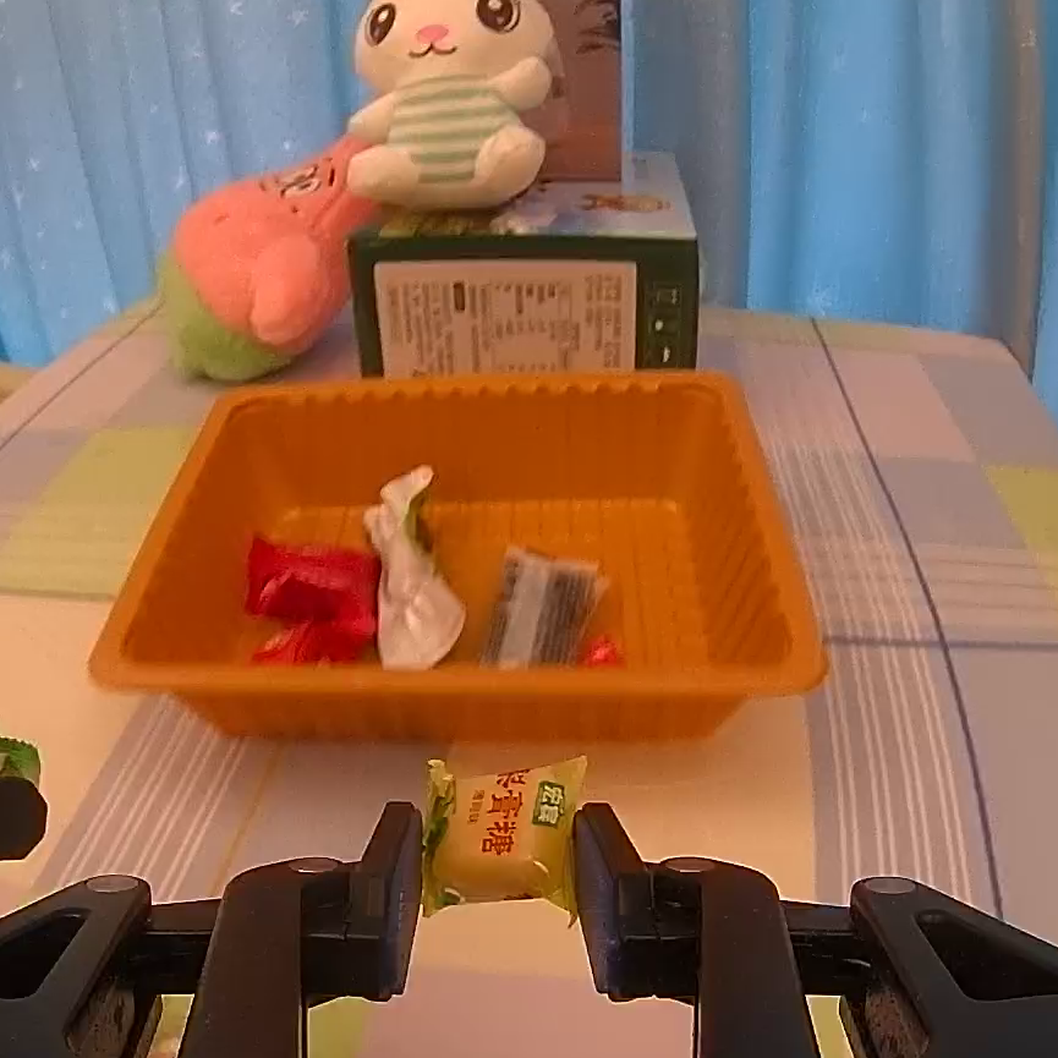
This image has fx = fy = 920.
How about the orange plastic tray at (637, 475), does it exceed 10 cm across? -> yep
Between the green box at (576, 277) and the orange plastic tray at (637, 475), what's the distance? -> 12 cm
